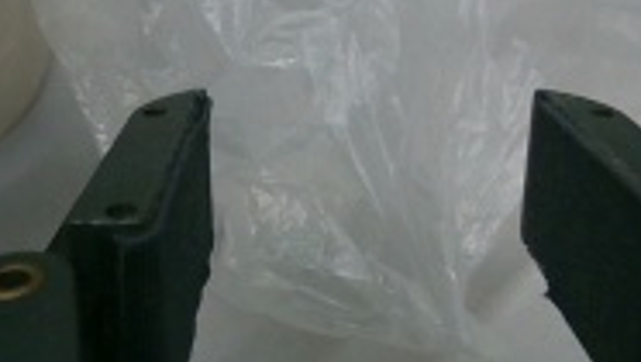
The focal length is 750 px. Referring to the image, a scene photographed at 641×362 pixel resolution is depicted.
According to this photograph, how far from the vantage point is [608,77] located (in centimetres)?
16.0

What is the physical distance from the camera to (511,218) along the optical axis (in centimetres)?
14.5

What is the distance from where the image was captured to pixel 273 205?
13.3 centimetres

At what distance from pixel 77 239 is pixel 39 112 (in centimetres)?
8.8

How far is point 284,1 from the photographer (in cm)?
16.1

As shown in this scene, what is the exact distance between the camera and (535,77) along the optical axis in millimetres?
159

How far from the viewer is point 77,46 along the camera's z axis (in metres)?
0.156

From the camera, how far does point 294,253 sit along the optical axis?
5.29 inches

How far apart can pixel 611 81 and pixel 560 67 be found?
1.1cm

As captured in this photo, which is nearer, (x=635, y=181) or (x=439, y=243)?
(x=635, y=181)

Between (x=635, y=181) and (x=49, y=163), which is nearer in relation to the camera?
(x=635, y=181)

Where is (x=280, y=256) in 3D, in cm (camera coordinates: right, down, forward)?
(-0.7, 1.3, 13.7)

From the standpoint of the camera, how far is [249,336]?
137 millimetres

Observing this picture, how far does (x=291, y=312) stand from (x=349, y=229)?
0.018 m

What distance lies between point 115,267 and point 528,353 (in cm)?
9.0

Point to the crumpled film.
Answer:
(339, 112)

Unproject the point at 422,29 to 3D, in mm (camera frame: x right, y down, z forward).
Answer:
(22, -33, 161)

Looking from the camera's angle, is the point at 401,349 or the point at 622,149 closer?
the point at 622,149
